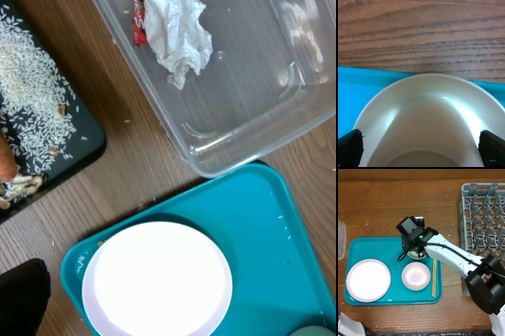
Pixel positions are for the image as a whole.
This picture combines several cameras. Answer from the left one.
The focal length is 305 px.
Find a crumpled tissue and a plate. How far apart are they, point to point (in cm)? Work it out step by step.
Crumpled tissue: pixel (176, 33), depth ≈ 29.7 cm
Plate: pixel (158, 281), depth ≈ 39.1 cm
Offset across the image ≈ 28.0 cm
Depth offset = 39.1 − 29.7 = 9.4 cm
Distance = √(offset across the image² + depth offset²) = √(28.0² + 9.4²) = 29.5 cm
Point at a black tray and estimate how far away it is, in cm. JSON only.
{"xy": [74, 140], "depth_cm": 34.8}
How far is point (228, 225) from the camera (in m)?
0.394
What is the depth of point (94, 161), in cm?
36.0
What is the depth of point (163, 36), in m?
0.298
